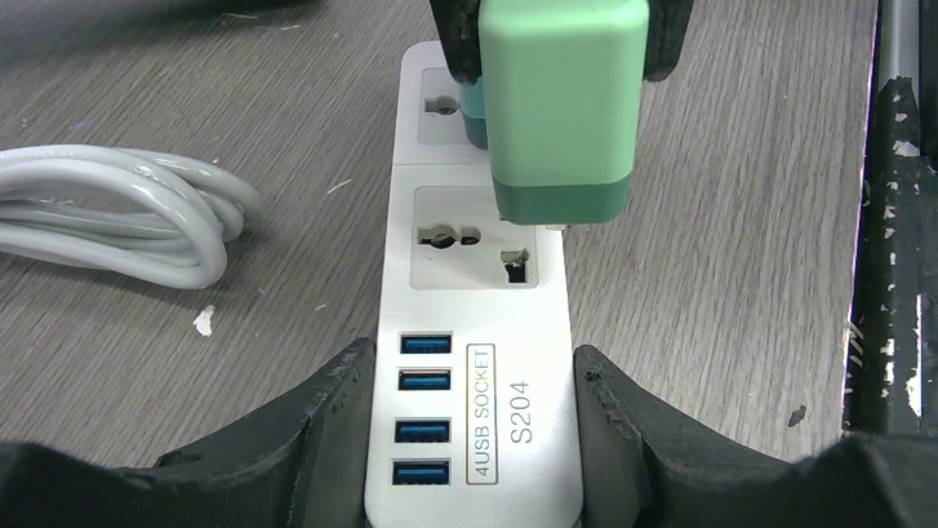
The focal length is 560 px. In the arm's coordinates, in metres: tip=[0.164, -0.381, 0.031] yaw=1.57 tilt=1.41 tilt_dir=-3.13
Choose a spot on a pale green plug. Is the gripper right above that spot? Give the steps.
Pale green plug: at (561, 22)
Where the gripper would land: (474, 357)
Gap right in the image ~ 0.017 m
Gap up in the image ~ 0.013 m
Image right, in the arm's axes = (cos(yaw), sin(yaw)) = (cos(1.57), sin(1.57)) = (0.001, 1.000)
Image up, in the arm's axes = (-sin(yaw), cos(yaw)) = (-1.000, 0.001)
Move = gap right * image right + gap up * image up = 0.017 * (0.001, 1.000) + 0.013 * (-1.000, 0.001) = (-0.013, 0.017) m
New position = tip + move = (0.164, -0.381) + (-0.013, 0.017) = (0.151, -0.364) m
Distance to move = sqrt((-0.013)**2 + 0.017**2) = 0.021 m
Lined up (within 0.02 m)? 0.021 >= 0.02, so no
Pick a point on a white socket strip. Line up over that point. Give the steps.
White socket strip: at (474, 470)
Where the gripper would land: (474, 357)
Gap right in the image ~ 0.001 m
Gap up in the image ~ -0.032 m
Image right, in the arm's axes = (cos(yaw), sin(yaw)) = (cos(1.57), sin(1.57)) = (0.001, 1.000)
Image up, in the arm's axes = (-sin(yaw), cos(yaw)) = (-1.000, 0.001)
Move = gap right * image right + gap up * image up = 0.001 * (0.001, 1.000) + (-0.032) * (-1.000, 0.001) = (0.032, 0.001) m
New position = tip + move = (0.164, -0.381) + (0.032, 0.001) = (0.196, -0.380) m
Distance to move = sqrt(0.032**2 + 0.001**2) = 0.032 m
Lined up already (within 0.02 m)? 0.032 >= 0.02, so no
